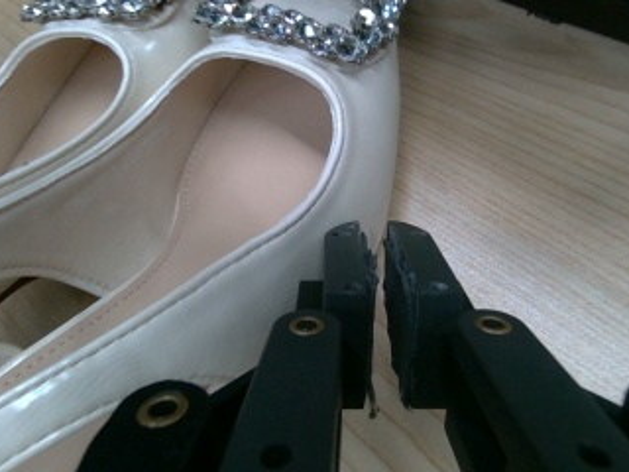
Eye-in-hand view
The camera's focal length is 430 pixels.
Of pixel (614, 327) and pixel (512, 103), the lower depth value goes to pixel (614, 327).
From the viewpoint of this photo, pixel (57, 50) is 16.4 cm away.
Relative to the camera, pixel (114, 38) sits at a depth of 13.6 cm.
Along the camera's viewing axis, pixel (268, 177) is 15.3 cm out.
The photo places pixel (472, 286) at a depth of 12.2 cm.
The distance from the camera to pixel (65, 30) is 14.2 cm.
